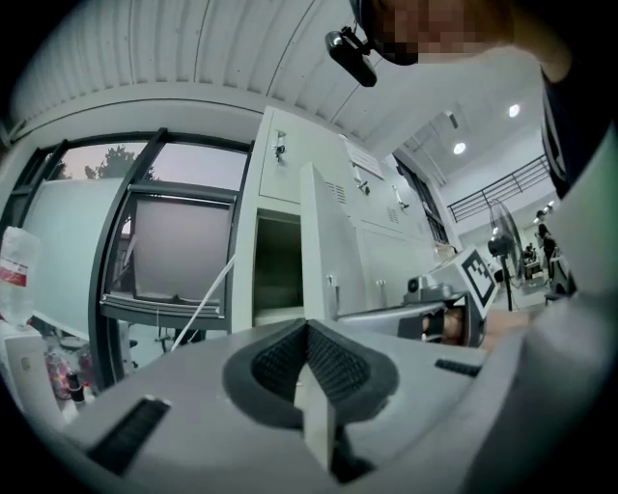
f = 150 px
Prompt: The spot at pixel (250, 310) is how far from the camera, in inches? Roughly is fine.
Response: Roughly 8 inches from the viewpoint.

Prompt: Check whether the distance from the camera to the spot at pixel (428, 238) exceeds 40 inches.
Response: no

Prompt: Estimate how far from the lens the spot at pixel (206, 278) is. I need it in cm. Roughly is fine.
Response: Roughly 80 centimetres from the viewpoint.

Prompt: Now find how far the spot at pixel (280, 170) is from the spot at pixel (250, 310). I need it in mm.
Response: Estimated: 313 millimetres.

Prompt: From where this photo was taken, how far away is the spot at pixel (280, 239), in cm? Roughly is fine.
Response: Maybe 46 centimetres.

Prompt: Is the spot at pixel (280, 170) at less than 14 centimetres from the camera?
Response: no

